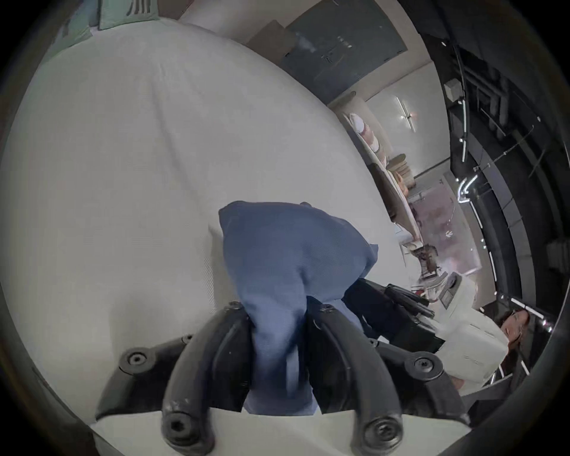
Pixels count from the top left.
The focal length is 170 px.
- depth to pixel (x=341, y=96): 88.7 in.
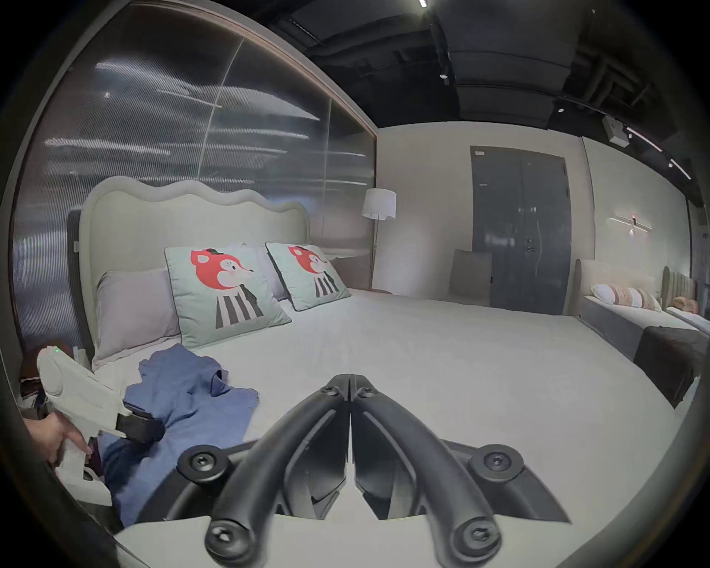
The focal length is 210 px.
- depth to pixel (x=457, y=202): 94.3 in.
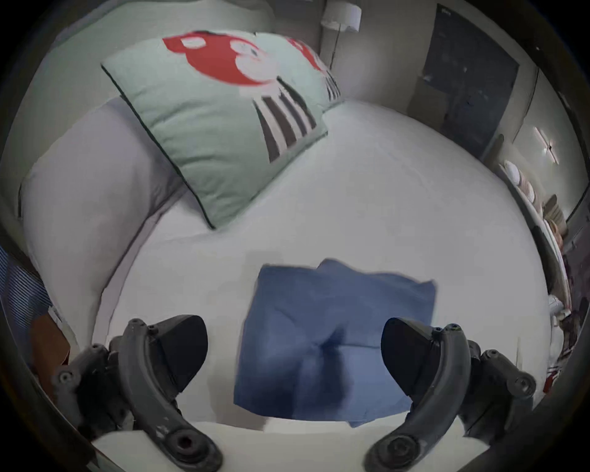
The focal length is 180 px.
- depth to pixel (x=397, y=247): 10.0 in.
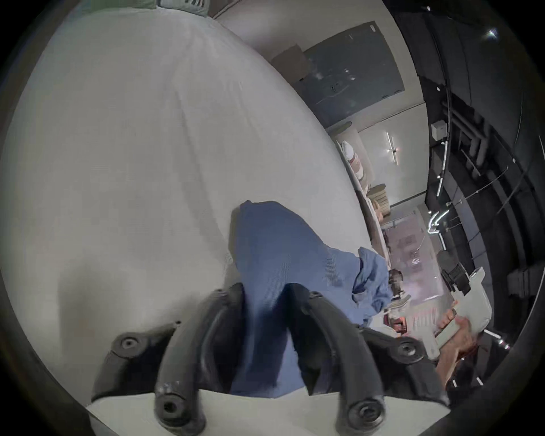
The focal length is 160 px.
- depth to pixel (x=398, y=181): 149.4 in.
